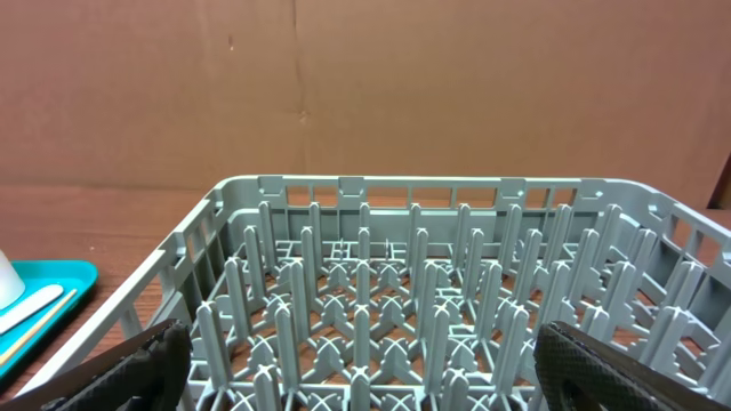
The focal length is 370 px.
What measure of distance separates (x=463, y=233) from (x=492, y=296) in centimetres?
13.3

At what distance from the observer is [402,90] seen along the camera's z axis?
1.835ft

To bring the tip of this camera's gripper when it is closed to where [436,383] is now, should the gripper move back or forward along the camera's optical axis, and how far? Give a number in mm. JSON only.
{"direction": "forward", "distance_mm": 158}

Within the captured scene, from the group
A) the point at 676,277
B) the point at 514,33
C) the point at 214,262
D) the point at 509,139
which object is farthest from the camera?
the point at 509,139

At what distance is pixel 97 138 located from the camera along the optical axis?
24.75 inches

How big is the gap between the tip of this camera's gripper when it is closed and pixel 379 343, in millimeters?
238

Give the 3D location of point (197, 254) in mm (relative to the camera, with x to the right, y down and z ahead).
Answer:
(-150, 46, 336)

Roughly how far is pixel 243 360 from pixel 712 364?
360 millimetres

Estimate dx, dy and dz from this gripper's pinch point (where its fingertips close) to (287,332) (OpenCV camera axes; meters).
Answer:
(-0.050, 0.051, 0.152)

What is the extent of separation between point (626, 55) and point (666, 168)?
8.00 inches

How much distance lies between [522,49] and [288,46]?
1.105 feet

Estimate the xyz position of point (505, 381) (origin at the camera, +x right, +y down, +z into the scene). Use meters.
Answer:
(0.099, 0.123, 0.255)

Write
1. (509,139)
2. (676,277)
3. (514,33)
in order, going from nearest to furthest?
1. (676,277)
2. (514,33)
3. (509,139)

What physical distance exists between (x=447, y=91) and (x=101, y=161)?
602mm

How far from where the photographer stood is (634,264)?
1.173ft

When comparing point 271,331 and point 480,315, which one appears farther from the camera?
point 271,331

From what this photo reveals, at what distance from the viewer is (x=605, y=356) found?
71 mm

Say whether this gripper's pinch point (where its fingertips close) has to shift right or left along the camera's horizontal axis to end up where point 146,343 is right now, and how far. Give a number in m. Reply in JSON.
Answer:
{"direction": "left", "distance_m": 0.045}

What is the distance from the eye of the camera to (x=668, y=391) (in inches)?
2.32

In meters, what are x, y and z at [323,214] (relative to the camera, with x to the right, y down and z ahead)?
(-0.046, 0.012, 0.449)

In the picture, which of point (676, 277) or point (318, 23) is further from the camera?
point (318, 23)

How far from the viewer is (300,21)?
52.6 centimetres

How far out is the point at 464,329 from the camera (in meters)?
0.347

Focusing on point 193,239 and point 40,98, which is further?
point 40,98

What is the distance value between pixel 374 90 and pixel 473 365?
16.12 inches

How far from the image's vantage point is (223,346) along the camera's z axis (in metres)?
0.263

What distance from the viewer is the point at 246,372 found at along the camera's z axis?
0.984 feet
